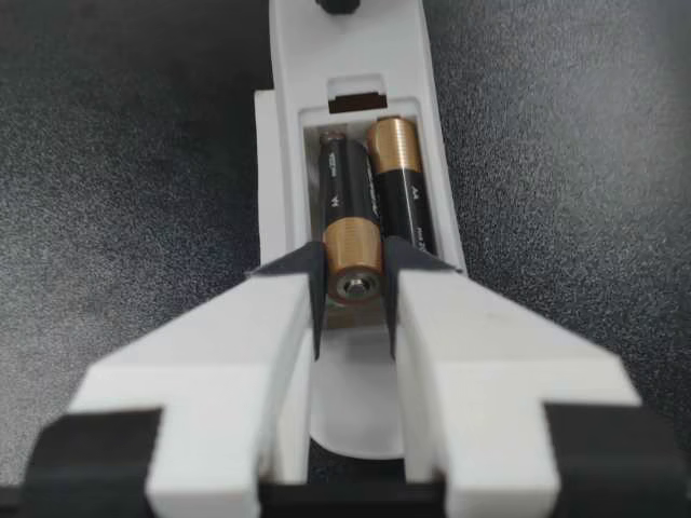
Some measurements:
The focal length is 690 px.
Input: What's the distance from my viewpoint to the battery at (354,246)?
A) 13 cm B) 7 cm
Output: A)
Input: how about the spot at pixel (136,150), is it farther than 38 cm from the camera
A) No B) Yes
Output: A)
Input: Find the real distance, not the image one, between the battery at (354,246) and the spot at pixel (517,427).
A) 4 cm B) 7 cm C) 22 cm D) 13 cm
Output: B)
Input: Which of the two, the spot at pixel (621,264) or the spot at pixel (517,427), is further from the camera?
A) the spot at pixel (517,427) B) the spot at pixel (621,264)
Output: B)
Input: What's the z-distance of the spot at pixel (667,37) from the camera?
A) 22 cm B) 11 cm C) 5 cm
Output: A)
